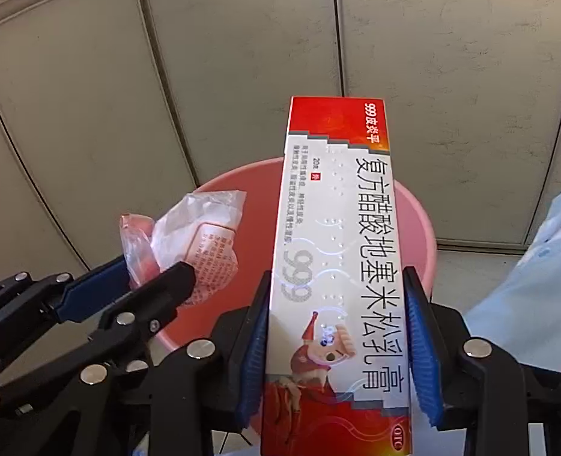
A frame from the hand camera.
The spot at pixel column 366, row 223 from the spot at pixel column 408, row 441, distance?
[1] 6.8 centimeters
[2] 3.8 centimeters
[1] 6.8 centimeters
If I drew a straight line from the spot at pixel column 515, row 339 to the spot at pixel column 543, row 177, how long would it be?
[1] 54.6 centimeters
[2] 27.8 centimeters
[1] 54.6 centimeters
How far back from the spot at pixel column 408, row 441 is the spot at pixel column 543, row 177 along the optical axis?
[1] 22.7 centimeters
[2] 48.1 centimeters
[2] 48.1 centimeters
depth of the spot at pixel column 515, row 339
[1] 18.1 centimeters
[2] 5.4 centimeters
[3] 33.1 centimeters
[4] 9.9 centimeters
[1] 18.1 centimeters
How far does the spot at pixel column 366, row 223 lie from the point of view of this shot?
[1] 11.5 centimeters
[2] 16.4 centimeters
[1] 11.5 centimeters
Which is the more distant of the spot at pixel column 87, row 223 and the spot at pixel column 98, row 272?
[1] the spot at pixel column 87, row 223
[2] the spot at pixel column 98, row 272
[1] the spot at pixel column 87, row 223
